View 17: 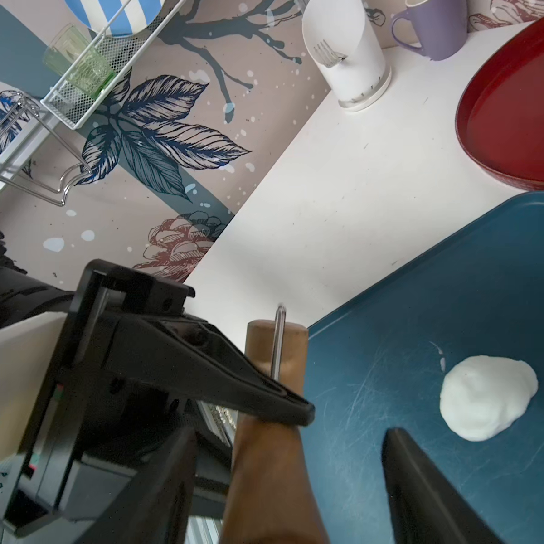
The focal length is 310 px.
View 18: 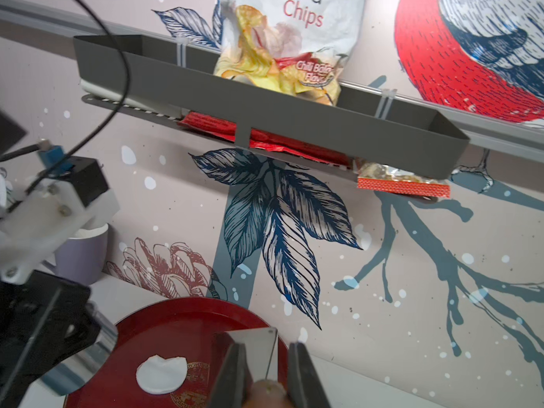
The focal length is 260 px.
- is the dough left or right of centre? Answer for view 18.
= left
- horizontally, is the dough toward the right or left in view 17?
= right
